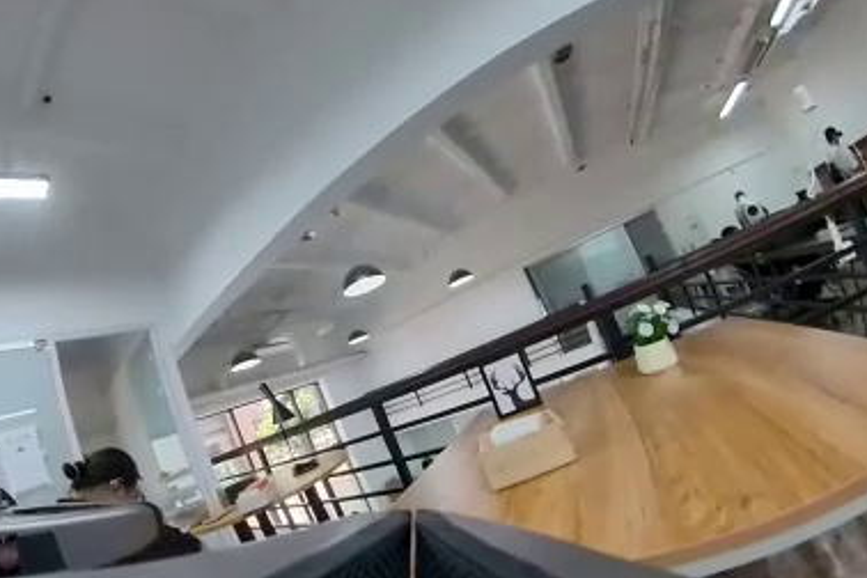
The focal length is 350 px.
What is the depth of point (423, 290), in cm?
723.3
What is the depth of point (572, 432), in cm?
72.1
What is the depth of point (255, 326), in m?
6.347
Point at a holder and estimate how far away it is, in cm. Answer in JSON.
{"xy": [526, 443], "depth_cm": 58.9}
